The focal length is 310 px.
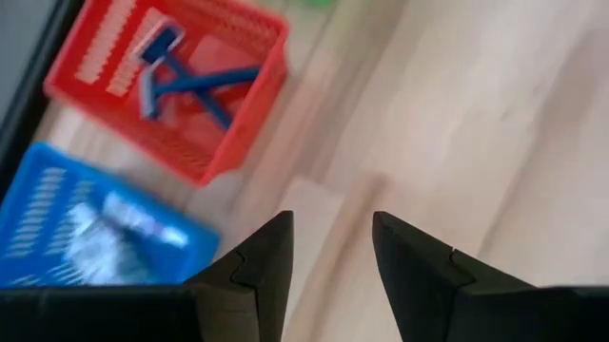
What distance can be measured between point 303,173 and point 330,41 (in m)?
0.102

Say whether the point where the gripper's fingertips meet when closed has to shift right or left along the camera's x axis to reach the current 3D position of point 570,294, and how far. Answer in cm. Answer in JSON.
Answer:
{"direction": "right", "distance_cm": 2.0}

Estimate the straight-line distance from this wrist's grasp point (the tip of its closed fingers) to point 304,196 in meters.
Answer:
0.118

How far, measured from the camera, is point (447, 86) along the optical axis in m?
0.210

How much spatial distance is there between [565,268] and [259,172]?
0.209 m

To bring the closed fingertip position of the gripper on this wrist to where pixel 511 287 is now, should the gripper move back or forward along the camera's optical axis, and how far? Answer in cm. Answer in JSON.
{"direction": "back", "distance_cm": 5.4}

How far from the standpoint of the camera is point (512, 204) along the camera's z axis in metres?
0.195

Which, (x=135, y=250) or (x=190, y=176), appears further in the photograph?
(x=135, y=250)

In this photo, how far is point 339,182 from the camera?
22.2cm

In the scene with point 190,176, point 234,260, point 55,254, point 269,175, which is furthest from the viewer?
point 55,254

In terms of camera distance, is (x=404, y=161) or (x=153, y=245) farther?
(x=153, y=245)

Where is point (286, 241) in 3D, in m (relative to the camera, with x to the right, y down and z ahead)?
(-0.006, 0.020, 0.088)

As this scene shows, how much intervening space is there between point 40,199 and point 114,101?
0.311ft

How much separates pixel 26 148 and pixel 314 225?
0.286 metres

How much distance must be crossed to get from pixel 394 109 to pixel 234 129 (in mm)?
111

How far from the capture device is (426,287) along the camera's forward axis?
2.66 inches

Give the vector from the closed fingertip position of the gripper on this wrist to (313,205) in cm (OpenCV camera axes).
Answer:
(-0.5, 0.4, 11.5)

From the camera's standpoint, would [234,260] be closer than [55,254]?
Yes

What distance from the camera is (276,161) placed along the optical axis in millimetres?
234

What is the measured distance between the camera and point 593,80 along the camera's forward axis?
190mm

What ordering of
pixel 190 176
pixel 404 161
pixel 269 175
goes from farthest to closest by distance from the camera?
pixel 269 175, pixel 404 161, pixel 190 176

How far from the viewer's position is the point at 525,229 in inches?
7.56

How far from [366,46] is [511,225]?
0.512 ft

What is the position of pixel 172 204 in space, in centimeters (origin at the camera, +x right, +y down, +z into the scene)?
(-11.0, 2.5, 25.2)

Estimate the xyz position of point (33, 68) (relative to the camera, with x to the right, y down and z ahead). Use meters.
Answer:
(-0.246, -0.095, 0.275)

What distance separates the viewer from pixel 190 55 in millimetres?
255

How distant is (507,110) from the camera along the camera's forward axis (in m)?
0.200
